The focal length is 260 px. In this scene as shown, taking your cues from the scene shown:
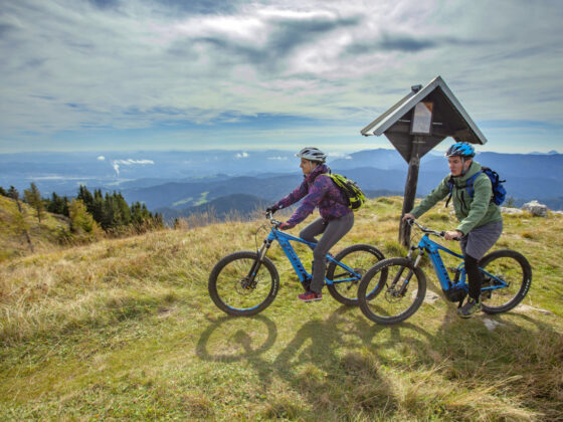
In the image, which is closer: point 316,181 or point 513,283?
point 316,181

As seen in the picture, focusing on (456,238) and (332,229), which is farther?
(332,229)

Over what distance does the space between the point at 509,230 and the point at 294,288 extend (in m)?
10.1

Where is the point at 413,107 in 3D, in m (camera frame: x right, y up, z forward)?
(3.26, 2.56, 6.39)

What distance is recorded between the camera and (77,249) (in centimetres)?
1109

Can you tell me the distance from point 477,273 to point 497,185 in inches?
59.4

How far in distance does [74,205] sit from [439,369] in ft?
212

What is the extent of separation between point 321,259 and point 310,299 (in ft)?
2.61

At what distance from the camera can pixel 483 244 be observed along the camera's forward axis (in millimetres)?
4258

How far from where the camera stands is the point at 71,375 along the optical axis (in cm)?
360

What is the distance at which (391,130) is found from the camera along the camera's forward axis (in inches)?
255

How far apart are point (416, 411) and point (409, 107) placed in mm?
5880

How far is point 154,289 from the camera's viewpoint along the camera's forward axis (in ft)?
17.7

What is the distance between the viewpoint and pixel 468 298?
4655 millimetres

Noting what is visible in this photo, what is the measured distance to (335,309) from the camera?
5052mm

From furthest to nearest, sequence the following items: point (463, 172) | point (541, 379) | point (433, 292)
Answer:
point (433, 292) → point (463, 172) → point (541, 379)

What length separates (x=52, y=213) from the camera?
72.4 metres

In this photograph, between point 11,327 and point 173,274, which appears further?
point 173,274

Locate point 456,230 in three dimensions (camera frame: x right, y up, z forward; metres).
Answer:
(2.75, -0.31, 4.05)

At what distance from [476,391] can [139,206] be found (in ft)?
251

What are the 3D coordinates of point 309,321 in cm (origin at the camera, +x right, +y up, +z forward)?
(51, -199, 473)

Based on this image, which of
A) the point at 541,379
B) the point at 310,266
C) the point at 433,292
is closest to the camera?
the point at 541,379

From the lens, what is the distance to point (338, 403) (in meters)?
3.06
